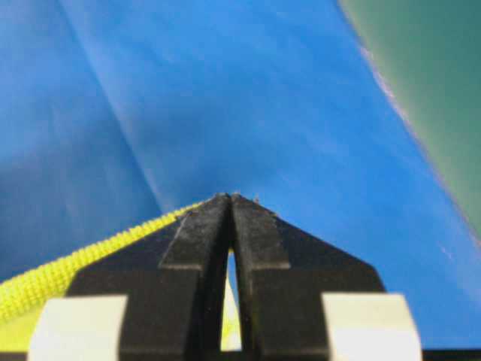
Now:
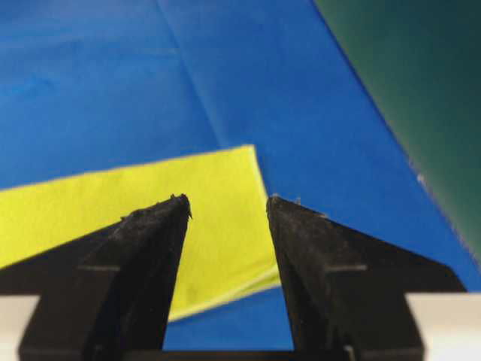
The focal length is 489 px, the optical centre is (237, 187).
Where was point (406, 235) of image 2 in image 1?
[345, 151]
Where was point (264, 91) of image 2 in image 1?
out of view
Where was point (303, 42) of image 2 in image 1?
out of view
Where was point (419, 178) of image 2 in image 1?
[363, 59]
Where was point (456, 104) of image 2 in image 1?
out of view
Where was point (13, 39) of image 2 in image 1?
out of view
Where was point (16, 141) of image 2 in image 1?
out of view
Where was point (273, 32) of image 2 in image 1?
out of view
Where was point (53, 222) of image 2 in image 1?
out of view
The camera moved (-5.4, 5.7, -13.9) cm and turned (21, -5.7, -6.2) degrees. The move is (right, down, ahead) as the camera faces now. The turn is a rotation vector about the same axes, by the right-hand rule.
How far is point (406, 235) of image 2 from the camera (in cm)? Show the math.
Match in image 1: (345, 151)
Lens distortion: small
Corrected for the turn = (345, 151) rotated by (-21, 5.7, 6.2) degrees = (398, 352)
Disparity in y = 352 - 235 = 117 px
Pixels from centre = 352 - 187 = 165 px
Depth = (focal length * move down - pixels from centre * move ahead) / disparity = (489 * 5.7 - 165 * (-13.9)) / 117 = (2787.3 - (-2293.5)) / 117 = 5080.8 / 117 = 43.4 cm
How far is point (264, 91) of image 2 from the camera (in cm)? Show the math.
Match in image 1: out of view, so can't triangulate
Depth ≈ 52.1 cm
